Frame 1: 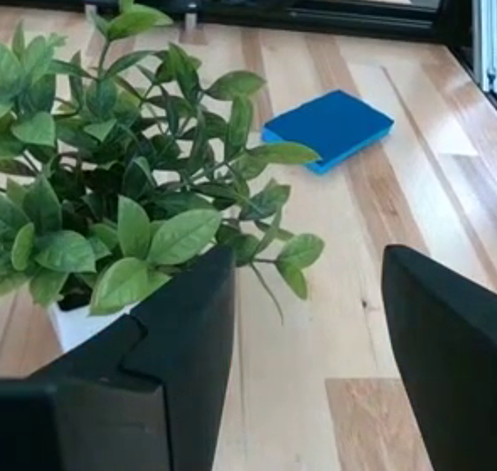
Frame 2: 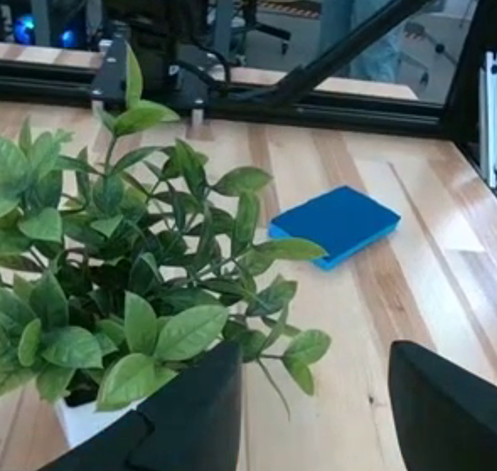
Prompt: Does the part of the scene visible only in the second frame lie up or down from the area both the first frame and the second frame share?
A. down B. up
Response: B. up

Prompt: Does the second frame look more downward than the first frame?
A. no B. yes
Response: A. no

